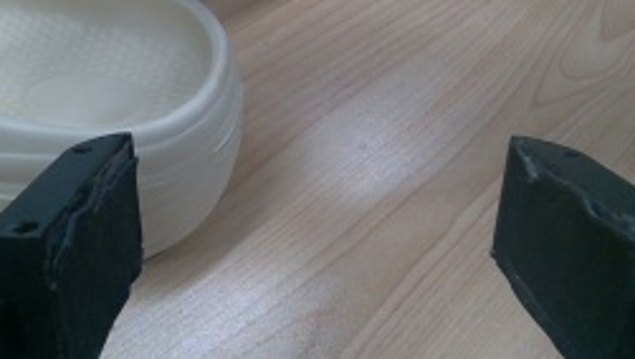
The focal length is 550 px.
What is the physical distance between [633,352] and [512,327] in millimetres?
106

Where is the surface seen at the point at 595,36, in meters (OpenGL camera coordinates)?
(0.140, 0.072, -0.284)

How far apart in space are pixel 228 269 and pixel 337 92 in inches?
3.76

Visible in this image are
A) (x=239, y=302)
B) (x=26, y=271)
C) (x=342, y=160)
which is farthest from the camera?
(x=342, y=160)

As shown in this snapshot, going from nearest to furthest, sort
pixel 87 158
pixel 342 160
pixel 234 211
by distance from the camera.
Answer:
pixel 87 158 → pixel 234 211 → pixel 342 160

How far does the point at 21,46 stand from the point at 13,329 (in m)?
0.170

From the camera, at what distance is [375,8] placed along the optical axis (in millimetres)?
277

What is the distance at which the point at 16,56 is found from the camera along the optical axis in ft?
0.678

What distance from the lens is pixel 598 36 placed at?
0.933 feet

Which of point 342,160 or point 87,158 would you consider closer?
point 87,158

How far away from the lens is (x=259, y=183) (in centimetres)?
20.2

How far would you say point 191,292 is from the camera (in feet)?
0.568

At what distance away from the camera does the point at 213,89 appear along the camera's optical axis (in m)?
0.158

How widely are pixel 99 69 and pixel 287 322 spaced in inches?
4.58

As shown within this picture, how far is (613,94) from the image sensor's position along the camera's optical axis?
0.257 metres

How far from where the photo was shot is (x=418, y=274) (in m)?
0.188

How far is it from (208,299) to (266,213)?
0.125 feet

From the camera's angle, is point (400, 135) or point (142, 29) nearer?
point (142, 29)

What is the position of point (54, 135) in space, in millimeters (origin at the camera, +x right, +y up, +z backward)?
(-65, 11, -132)

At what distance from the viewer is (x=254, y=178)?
203 millimetres

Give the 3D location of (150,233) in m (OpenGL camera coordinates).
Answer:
(-0.052, -0.017, -0.168)

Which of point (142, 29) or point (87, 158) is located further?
point (142, 29)

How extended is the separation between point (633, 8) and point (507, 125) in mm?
131
